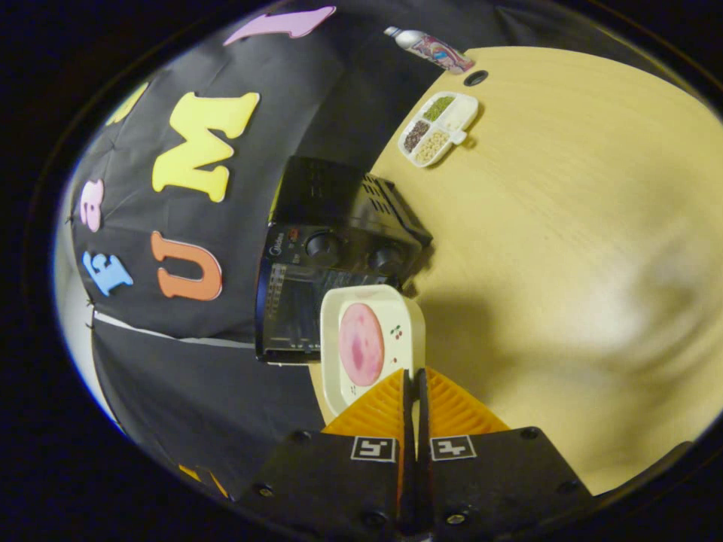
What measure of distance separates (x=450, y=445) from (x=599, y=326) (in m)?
0.154

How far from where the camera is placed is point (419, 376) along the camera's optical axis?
0.420ft

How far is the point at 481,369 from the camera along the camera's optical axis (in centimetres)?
20.4

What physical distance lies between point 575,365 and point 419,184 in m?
0.341

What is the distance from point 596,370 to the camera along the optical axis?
3.90 inches

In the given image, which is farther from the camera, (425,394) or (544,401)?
(544,401)

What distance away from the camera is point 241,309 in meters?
0.915

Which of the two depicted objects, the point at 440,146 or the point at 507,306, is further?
the point at 440,146

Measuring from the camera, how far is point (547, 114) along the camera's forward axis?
14.8 centimetres

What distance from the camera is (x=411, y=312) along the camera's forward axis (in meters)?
0.144

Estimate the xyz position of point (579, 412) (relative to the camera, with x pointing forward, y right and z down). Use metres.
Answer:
(0.097, 0.163, 0.131)

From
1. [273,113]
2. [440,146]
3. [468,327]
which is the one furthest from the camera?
[273,113]

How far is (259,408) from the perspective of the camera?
2.720ft

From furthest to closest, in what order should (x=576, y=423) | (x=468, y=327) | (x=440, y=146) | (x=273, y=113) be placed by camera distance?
(x=273, y=113), (x=440, y=146), (x=468, y=327), (x=576, y=423)

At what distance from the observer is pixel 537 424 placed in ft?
0.417

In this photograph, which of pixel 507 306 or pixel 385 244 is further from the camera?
pixel 385 244

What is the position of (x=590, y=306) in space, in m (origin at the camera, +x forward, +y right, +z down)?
(0.117, 0.168, 0.030)

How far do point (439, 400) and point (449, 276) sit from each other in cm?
19.5

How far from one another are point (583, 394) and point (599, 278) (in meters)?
0.107

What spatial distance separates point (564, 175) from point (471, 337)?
0.209 metres

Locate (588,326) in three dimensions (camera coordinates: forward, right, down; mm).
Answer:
(116, 166, 48)

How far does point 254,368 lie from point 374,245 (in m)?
0.819

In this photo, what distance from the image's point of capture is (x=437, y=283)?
28.6 cm
